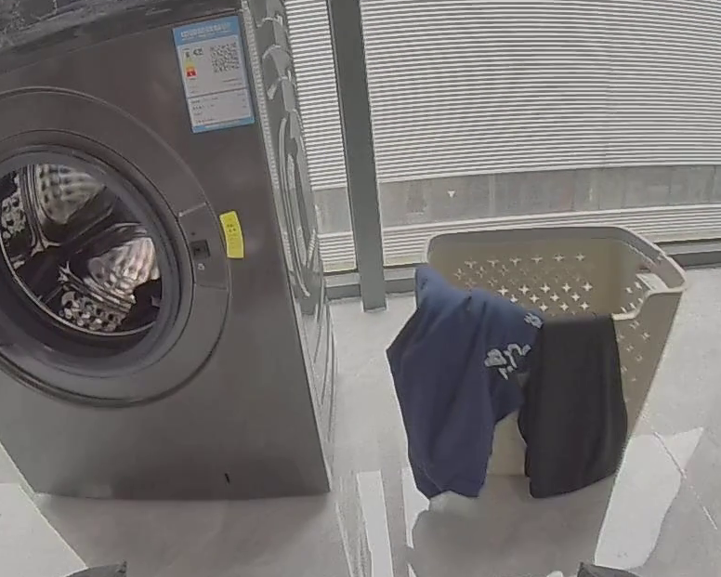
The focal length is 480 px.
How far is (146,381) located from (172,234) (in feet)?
0.76

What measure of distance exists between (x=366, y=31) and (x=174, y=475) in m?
1.08

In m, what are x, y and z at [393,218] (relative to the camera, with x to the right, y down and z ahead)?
(0.094, -0.199, 1.364)

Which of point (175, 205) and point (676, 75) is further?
point (676, 75)

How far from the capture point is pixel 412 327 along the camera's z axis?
0.63 m

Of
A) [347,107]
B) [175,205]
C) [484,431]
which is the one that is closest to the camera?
[175,205]

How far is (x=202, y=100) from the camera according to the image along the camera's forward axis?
463 mm

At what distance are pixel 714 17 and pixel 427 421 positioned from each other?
1.44 meters

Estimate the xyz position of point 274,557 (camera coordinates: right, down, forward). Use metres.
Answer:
(-0.130, 0.412, 0.664)

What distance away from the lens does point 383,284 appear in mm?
1286

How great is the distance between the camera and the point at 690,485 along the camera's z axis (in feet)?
2.25

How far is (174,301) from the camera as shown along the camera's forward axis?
0.58 m

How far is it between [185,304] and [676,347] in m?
1.08

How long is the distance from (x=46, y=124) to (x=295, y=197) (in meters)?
0.33

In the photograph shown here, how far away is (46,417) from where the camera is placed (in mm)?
665

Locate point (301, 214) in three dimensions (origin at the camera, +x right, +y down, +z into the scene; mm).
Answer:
(-86, -110, 704)

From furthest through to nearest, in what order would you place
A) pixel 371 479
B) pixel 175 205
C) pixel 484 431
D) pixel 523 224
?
1. pixel 523 224
2. pixel 371 479
3. pixel 484 431
4. pixel 175 205

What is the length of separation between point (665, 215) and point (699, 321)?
445 millimetres

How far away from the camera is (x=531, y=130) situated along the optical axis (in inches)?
50.02

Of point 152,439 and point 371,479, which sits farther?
point 371,479

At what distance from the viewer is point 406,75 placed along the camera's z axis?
1.19 meters

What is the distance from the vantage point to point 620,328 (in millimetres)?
610
